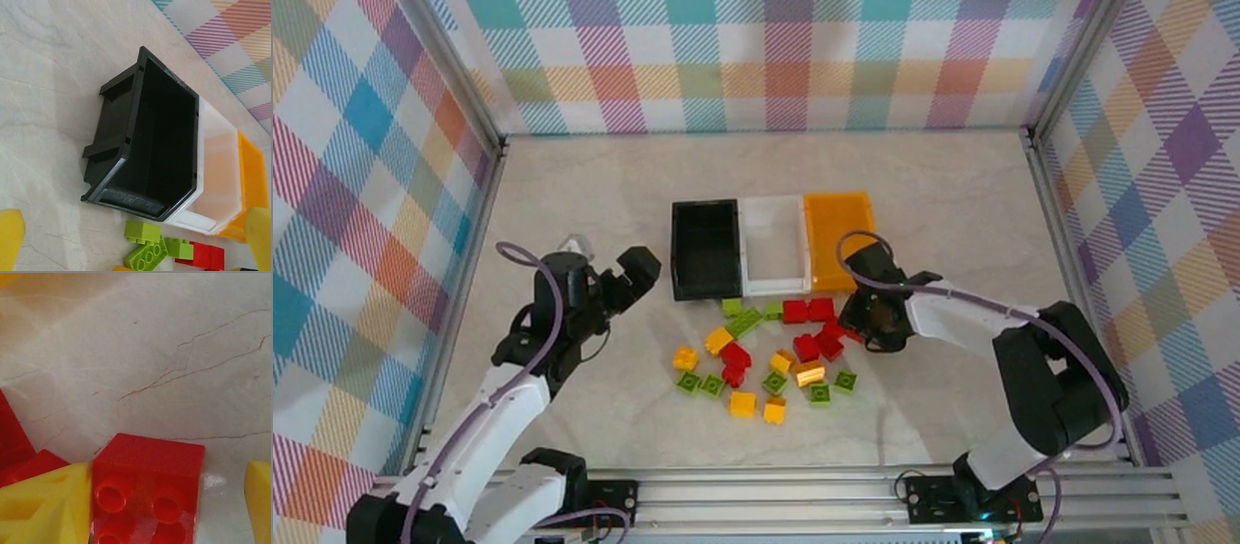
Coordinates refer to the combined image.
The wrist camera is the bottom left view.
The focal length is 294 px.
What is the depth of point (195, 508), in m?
0.083
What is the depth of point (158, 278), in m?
0.090
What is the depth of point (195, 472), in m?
0.083
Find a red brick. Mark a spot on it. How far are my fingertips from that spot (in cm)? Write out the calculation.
Where the fingertips would meet: pixel (169, 477), depth: about 9.3 cm
Red brick: pixel (145, 486), depth: about 8.4 cm
Ahead = object depth - fingertip depth = 8.4 - 9.3 = -0.9 cm
Right of the fingertips: about -0.7 cm
Down from the fingertips: about -0.1 cm
Total distance = sqrt(ahead^2 + right^2 + down^2) = sqrt((-0.9)^2 + (-0.7)^2 + (-0.1)^2) = 1.1 cm
